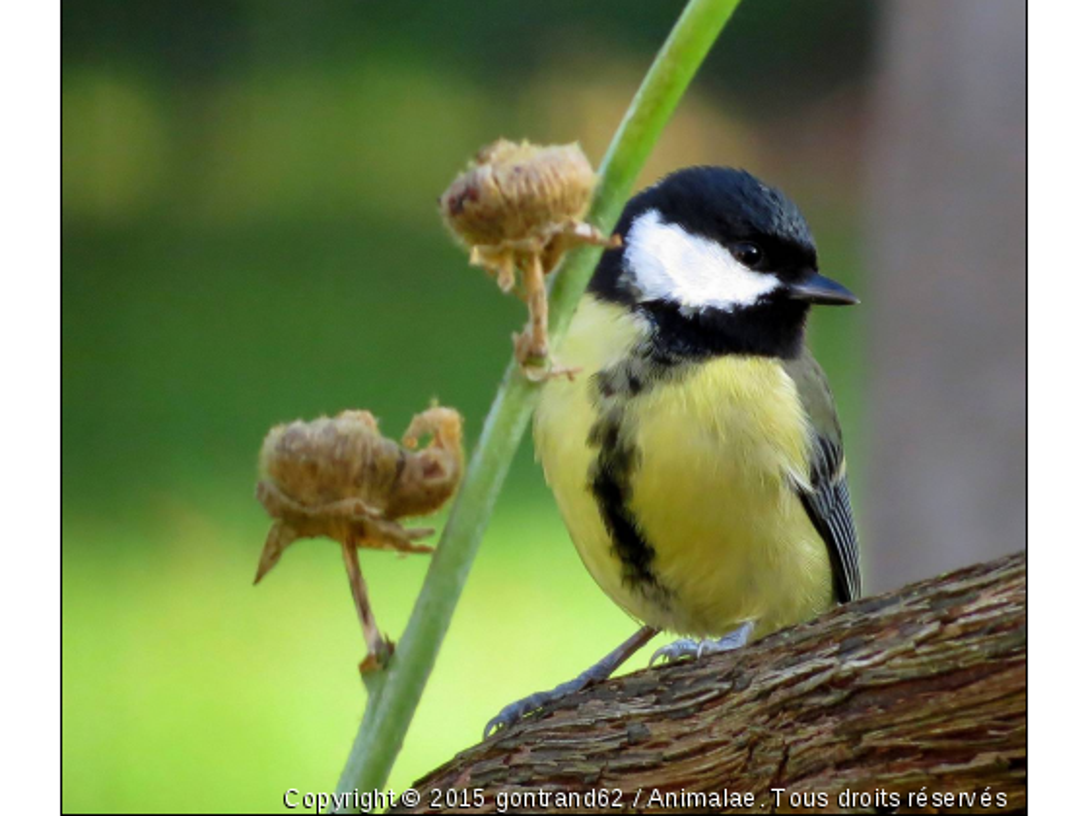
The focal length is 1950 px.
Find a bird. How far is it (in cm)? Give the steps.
Position in the image: (702, 424)
Opposite edges: (694, 657), (710, 168)
Size in the image = sqrt((710 - 694)^2 + (657 - 168)^2) = 489 px
True size: about 9.2 cm
Depth = focal length * true size / size in the image = 1950 * 9.2 / 489 = 36.7 cm
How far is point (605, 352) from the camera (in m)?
0.361
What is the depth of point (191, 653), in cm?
44.2
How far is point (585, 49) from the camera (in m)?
0.424
